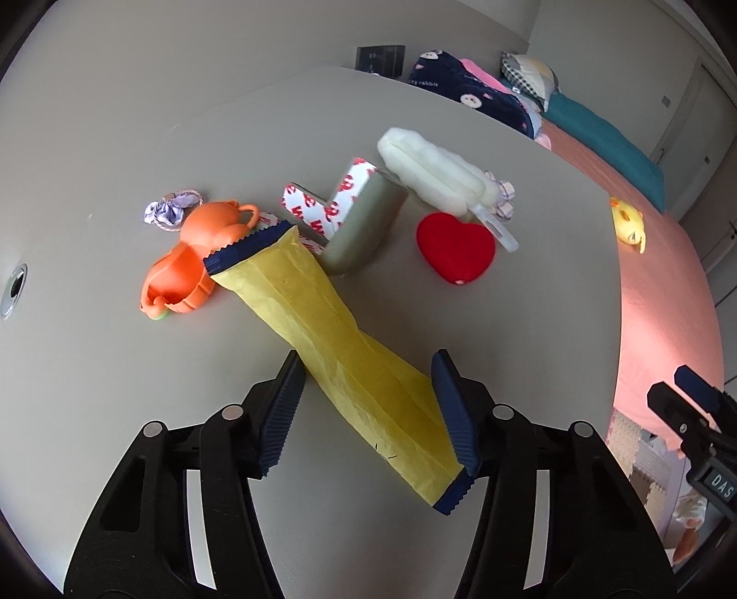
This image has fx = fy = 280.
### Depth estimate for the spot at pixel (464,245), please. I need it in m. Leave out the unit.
0.149

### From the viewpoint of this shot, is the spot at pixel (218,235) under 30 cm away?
yes

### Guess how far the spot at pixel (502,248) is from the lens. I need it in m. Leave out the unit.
0.183

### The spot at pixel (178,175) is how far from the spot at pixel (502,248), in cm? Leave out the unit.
26.6

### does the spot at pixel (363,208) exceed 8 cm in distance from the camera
yes

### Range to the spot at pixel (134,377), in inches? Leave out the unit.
4.1

